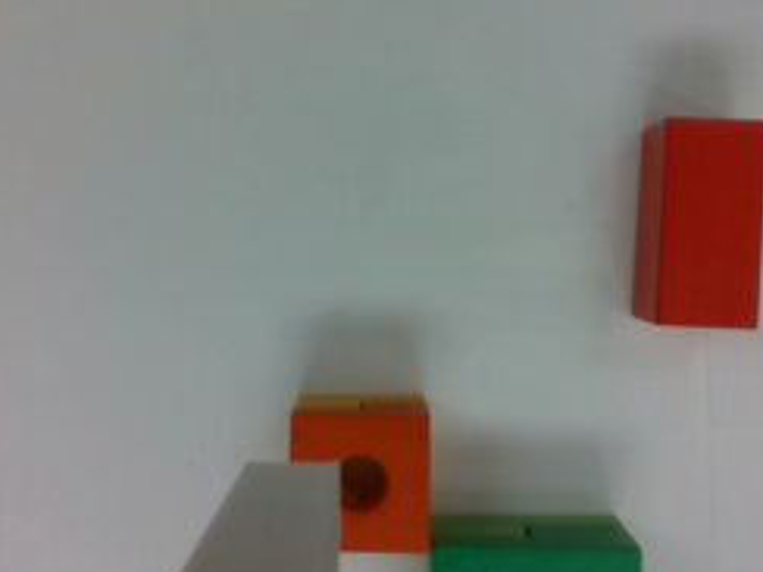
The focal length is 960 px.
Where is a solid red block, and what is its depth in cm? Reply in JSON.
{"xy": [698, 251], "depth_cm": 27.1}
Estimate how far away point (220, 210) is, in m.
0.297
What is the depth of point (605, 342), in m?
0.297
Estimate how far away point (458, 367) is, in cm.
29.7
